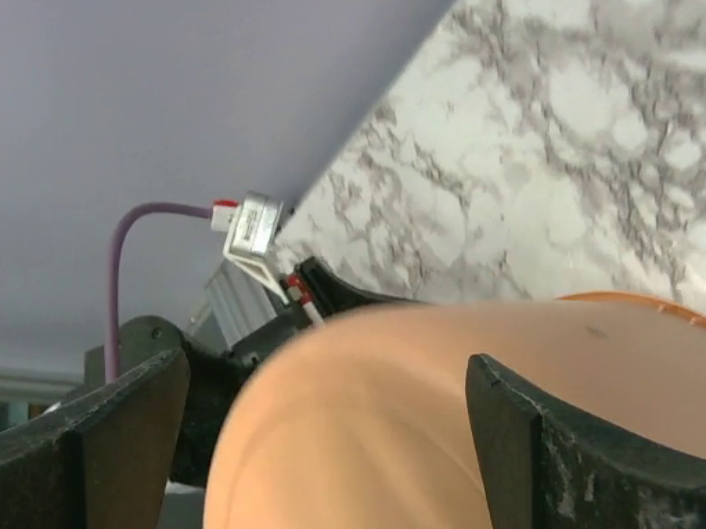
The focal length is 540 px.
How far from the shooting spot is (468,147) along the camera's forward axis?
51.9 centimetres

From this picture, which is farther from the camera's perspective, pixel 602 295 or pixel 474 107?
pixel 474 107

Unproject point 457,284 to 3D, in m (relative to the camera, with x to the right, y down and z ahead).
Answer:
(0.094, 0.018, 0.490)

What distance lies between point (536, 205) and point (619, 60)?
13.0cm

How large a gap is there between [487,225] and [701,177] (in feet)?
0.53

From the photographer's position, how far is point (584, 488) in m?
0.07

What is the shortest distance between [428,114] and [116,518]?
0.52 meters

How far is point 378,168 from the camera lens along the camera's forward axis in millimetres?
593

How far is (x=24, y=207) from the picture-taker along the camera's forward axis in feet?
1.84

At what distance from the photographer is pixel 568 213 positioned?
1.434 feet

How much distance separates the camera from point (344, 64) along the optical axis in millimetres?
614

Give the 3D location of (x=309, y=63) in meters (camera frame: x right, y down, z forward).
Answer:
(-0.047, -0.217, 0.596)

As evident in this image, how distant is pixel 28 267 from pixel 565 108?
0.58 meters

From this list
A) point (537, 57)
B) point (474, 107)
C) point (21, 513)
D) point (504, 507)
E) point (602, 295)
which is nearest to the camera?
point (21, 513)

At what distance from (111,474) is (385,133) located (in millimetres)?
536

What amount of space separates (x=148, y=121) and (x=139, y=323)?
315 millimetres

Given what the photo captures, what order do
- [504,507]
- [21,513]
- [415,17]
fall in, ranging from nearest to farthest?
1. [21,513]
2. [504,507]
3. [415,17]

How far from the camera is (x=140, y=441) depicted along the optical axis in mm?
114

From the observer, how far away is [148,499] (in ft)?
0.39

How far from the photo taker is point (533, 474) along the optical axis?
0.298ft

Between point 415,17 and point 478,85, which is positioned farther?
point 415,17

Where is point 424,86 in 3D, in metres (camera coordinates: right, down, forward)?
(0.074, -0.185, 0.576)

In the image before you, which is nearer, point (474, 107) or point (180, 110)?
point (474, 107)
